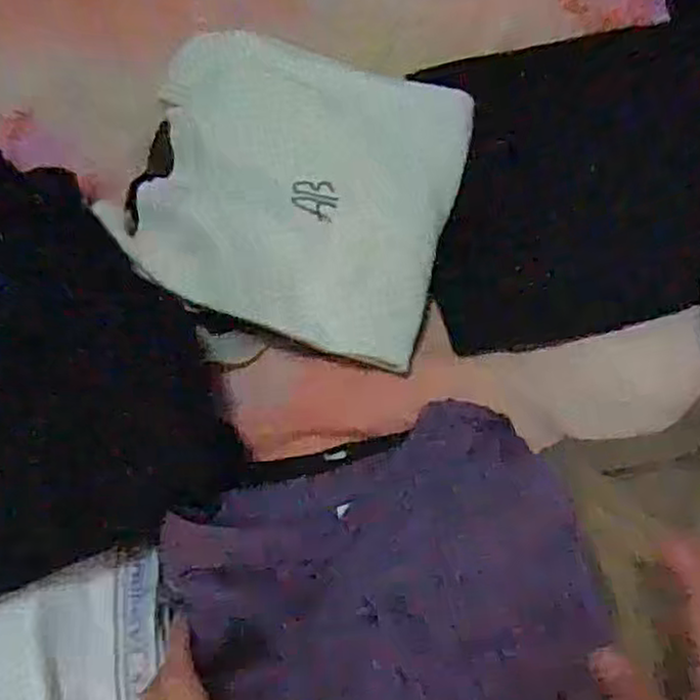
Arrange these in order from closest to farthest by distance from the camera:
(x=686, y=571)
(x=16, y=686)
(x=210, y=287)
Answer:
(x=686, y=571) → (x=16, y=686) → (x=210, y=287)

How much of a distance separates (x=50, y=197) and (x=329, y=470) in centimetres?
26.8

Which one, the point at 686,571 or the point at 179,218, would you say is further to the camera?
the point at 179,218

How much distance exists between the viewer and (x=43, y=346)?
0.50 meters

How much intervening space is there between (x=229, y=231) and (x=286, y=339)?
0.09 metres

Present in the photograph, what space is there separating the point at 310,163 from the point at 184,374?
0.18m

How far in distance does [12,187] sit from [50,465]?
188mm

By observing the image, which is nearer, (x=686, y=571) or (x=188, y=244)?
(x=686, y=571)

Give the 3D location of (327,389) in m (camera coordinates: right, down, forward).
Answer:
(-0.017, 0.030, 0.553)

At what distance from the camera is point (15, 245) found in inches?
19.46

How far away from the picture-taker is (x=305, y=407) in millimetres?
546

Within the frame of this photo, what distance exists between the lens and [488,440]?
509 millimetres

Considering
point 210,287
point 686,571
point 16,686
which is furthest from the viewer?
point 210,287

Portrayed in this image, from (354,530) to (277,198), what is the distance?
24.9 cm

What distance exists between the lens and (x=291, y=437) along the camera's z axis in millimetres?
535

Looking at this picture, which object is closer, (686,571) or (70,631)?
(686,571)

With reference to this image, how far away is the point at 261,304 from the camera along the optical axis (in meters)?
0.53

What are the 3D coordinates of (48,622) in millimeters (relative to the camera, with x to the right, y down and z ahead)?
(-190, 172, 462)

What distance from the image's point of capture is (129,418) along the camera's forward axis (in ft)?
1.71

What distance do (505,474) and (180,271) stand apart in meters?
0.27

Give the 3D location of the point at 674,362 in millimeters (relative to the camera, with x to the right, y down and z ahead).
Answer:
(235, 9, 531)

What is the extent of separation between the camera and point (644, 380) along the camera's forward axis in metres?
0.53

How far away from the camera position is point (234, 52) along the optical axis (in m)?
0.60
